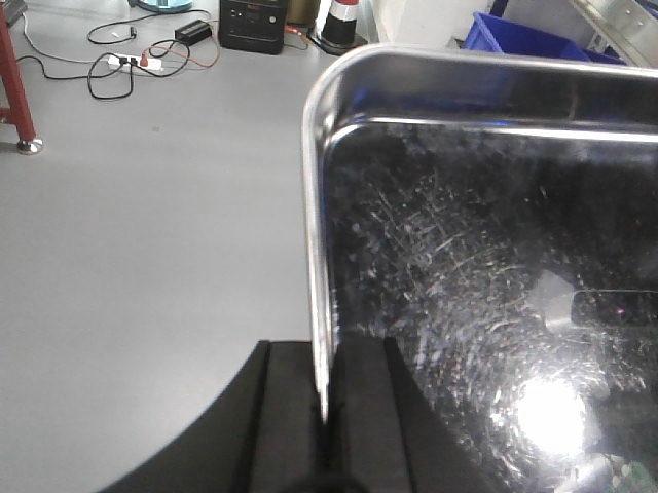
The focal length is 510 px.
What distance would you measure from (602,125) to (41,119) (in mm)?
1987

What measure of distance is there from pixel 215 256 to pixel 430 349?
1.417 metres

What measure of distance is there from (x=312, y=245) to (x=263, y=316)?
4.258ft

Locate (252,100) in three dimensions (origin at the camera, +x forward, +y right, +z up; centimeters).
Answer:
(217.9, -27.7, 52.9)

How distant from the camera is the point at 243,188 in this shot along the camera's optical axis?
70.84 inches

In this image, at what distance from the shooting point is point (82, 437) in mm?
1162

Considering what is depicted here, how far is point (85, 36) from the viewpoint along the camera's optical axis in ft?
7.499

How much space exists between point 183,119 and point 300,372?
6.607ft

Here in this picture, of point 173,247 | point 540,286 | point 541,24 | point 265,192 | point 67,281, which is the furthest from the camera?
point 541,24

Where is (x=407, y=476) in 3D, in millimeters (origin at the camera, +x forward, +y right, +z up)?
(77, 14, -38)

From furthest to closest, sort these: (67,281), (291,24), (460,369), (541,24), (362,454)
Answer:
1. (291,24)
2. (541,24)
3. (67,281)
4. (460,369)
5. (362,454)

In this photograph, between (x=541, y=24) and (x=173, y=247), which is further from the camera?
(x=541, y=24)

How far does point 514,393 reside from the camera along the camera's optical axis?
0.658 feet

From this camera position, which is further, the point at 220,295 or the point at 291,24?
the point at 291,24

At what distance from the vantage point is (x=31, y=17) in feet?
7.597

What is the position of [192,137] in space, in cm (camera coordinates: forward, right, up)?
(194.1, -47.4, 33.0)

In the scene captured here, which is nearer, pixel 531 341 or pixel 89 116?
pixel 531 341

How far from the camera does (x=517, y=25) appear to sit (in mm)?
2020

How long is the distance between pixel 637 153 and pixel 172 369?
1.233 meters

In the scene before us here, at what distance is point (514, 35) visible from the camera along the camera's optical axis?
204.8 centimetres

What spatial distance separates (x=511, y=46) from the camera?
6.772 ft

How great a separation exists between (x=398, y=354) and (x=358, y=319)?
87 mm

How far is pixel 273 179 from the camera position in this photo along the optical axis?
73.14 inches
